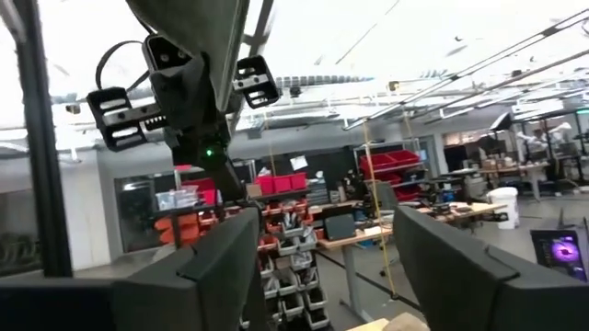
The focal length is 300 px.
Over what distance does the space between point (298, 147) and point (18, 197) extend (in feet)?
13.98

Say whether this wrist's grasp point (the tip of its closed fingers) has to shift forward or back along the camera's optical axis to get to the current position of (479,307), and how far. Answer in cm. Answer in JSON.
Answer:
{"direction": "back", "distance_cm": 4.6}

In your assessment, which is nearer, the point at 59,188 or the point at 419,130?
the point at 59,188

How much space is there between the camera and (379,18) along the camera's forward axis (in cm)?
364.9

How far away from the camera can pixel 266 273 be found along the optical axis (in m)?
2.25

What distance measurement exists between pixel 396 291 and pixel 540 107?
4430mm

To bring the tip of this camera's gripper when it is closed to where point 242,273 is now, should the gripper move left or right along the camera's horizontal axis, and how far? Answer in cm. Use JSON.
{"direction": "left", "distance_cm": 2.6}

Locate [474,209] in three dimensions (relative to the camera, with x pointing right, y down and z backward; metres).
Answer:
(1.665, 0.386, -2.751)

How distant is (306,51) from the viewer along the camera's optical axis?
168.20 inches

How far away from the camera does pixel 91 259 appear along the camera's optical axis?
4667 millimetres

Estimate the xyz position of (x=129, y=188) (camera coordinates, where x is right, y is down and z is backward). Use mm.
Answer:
(-2837, 361, -5035)

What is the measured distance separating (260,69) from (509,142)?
19.751ft

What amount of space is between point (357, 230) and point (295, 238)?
0.57 meters

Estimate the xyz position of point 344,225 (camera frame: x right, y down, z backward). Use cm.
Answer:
(40.0, 47.4, -243.3)

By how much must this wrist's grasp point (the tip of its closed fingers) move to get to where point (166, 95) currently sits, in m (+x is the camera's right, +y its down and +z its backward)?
(-0.131, -0.086, -0.167)

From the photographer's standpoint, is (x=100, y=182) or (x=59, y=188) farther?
(x=100, y=182)

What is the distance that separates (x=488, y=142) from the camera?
516.4 centimetres

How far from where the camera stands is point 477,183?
469.4cm

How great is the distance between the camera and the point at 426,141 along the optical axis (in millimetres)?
5416

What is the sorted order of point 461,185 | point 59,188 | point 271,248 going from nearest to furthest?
point 59,188
point 271,248
point 461,185

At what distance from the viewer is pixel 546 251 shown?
6.961 feet

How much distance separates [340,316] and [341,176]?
286.9 centimetres

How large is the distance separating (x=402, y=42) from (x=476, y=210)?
2591mm

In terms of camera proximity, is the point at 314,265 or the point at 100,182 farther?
the point at 100,182

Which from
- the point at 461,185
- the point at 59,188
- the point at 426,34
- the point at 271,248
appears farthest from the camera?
the point at 461,185

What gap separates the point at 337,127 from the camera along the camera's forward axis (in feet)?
18.07

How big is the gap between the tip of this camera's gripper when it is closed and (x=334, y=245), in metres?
2.30
